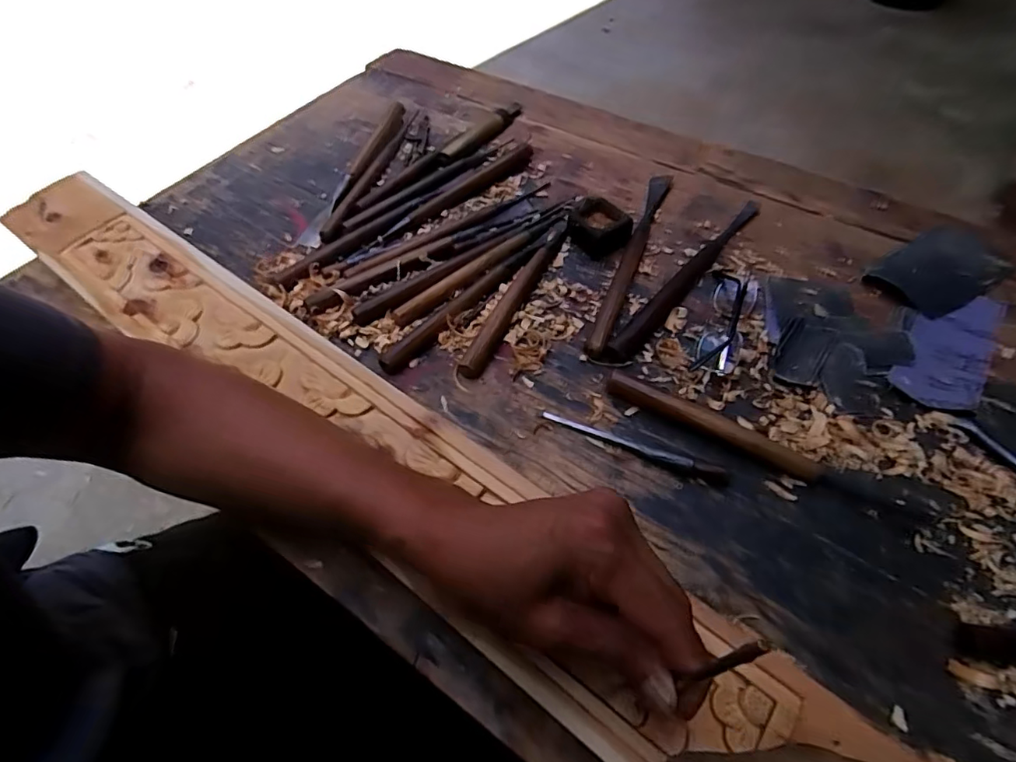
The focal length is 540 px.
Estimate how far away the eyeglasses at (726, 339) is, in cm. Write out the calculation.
Edge pixels: (737, 276), (713, 371)
Physical span ≈ 8.5 cm
Apparent span = sqrt((737 - 713)^2 + (371 - 276)^2) = 98 px
Distance = focal length * physical span / apparent span = 540 * 8.5 / 98 = 46.8 cm
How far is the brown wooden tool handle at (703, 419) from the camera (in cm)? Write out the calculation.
Edge pixels: (608, 379), (822, 475)
Physical span ≈ 17.4 cm
Apparent span = sqrt((822 - 608)^2 + (475 - 379)^2) = 235 px
Distance = focal length * physical span / apparent span = 540 * 17.4 / 235 = 40.0 cm
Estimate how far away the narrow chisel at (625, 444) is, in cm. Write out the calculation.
Edge pixels: (543, 418), (729, 479)
Physical span ≈ 14.3 cm
Apparent span = sqrt((729 - 543)^2 + (479 - 418)^2) = 196 px
Distance = focal length * physical span / apparent span = 540 * 14.3 / 196 = 39.4 cm
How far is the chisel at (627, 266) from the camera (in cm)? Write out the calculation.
Edge pixels: (664, 174), (589, 358)
Physical span ≈ 18.9 cm
Apparent span = sqrt((664 - 589)^2 + (358 - 174)^2) = 199 px
Distance = focal length * physical span / apparent span = 540 * 18.9 / 199 = 51.3 cm
